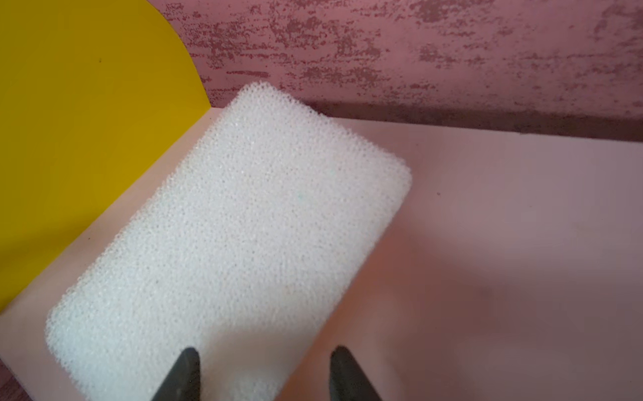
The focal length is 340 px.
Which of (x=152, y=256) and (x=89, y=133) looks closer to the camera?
(x=152, y=256)

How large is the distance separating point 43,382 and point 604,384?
197 mm

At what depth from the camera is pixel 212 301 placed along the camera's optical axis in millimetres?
100

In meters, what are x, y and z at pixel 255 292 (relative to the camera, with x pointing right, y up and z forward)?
(-0.021, -0.026, 0.102)

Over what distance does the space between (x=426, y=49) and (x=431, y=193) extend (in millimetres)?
163

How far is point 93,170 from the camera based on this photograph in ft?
0.605

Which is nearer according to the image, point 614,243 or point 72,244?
point 614,243

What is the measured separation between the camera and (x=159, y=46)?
0.210 metres

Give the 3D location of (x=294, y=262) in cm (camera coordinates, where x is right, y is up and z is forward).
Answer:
(-0.9, -1.8, 10.7)

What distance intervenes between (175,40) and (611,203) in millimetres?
248

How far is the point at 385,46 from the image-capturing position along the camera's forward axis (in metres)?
0.294

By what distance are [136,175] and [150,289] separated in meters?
0.139

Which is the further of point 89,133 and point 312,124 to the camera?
point 89,133

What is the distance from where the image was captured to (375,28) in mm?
286

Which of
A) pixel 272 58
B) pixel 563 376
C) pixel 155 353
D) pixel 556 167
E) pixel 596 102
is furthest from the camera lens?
pixel 272 58

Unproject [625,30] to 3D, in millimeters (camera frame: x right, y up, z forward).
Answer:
(178, 97, 232)

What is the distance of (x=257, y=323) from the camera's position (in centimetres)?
9.9

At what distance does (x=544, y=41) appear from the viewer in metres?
0.251

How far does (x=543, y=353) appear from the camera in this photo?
119 millimetres

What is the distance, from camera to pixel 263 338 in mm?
98

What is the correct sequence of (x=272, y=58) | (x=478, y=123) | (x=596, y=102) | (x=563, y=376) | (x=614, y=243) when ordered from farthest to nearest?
(x=272, y=58) > (x=478, y=123) > (x=596, y=102) > (x=614, y=243) > (x=563, y=376)

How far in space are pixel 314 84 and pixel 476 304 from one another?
0.891ft

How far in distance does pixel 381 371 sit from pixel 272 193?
0.215 feet
